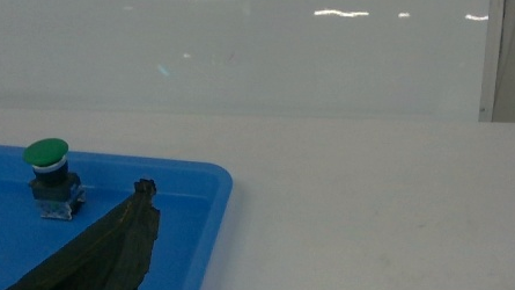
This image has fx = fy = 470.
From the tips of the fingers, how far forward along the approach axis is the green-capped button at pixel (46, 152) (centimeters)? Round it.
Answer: 26 cm
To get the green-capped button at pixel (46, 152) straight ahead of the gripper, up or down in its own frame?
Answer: down
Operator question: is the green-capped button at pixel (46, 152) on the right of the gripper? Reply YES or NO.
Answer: NO
